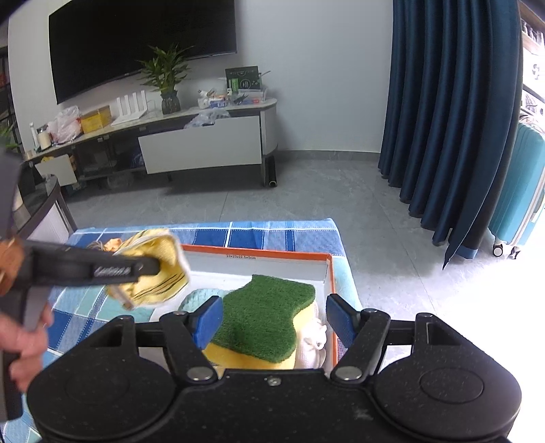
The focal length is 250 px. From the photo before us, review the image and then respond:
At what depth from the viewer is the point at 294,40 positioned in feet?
3.682

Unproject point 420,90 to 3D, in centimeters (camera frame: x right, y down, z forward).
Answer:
(72.9, -73.8, 94.8)

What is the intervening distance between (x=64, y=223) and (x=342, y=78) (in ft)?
5.256

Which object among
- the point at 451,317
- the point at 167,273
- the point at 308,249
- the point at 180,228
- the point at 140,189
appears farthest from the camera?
the point at 140,189

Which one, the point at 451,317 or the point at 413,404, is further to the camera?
the point at 451,317

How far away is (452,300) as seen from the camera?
0.726 metres

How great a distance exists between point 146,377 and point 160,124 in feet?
4.445

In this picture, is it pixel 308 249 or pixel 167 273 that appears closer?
pixel 167 273

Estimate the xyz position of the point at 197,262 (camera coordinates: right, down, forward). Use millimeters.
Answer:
(-109, 33, 347)

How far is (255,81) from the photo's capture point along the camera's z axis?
1.221 metres

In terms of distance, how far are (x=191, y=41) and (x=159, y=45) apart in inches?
7.72

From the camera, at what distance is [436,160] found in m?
0.898

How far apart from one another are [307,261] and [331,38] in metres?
1.450

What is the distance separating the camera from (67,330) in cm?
26.7

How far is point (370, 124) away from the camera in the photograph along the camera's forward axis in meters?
1.453

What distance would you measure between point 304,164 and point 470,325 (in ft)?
4.334

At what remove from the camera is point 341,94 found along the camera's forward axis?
4.382 feet

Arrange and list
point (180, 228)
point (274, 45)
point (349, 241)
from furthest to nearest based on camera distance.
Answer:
1. point (274, 45)
2. point (349, 241)
3. point (180, 228)

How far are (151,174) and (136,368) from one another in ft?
5.902

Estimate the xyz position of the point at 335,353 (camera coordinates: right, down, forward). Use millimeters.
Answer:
(56, 106, 211)

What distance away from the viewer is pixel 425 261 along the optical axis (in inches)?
34.78

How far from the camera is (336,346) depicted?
0.217 meters

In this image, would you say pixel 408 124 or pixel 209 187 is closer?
pixel 408 124
